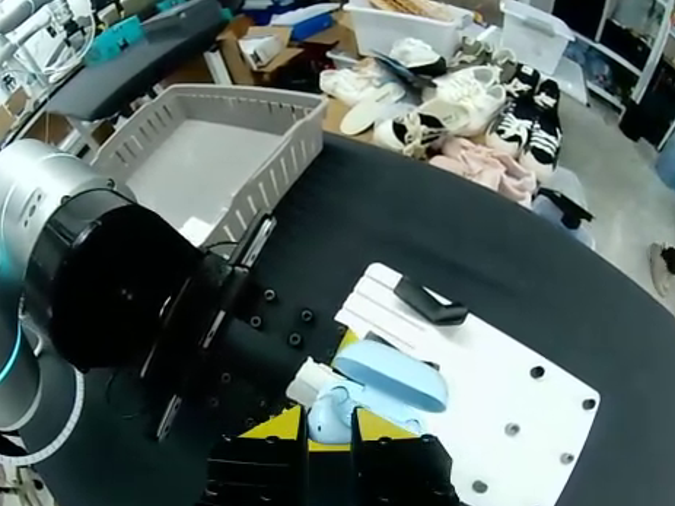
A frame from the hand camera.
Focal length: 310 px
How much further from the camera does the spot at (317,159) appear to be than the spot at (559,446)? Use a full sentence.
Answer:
Seen from the camera, the spot at (317,159) lies further off than the spot at (559,446) by about 209 mm.
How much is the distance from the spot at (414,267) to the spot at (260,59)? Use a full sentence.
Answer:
The distance from the spot at (414,267) to the spot at (260,59) is 1556 mm.
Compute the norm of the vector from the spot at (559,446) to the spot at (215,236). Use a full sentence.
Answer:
The direct distance between the spot at (559,446) and the spot at (215,236) works out to 397 mm.
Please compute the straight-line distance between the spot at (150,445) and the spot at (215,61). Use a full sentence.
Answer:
The spot at (215,61) lies at a distance from the spot at (150,445) of about 1398 mm.
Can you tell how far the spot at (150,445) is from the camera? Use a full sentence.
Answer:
The camera sees the spot at (150,445) at a depth of 237 mm.
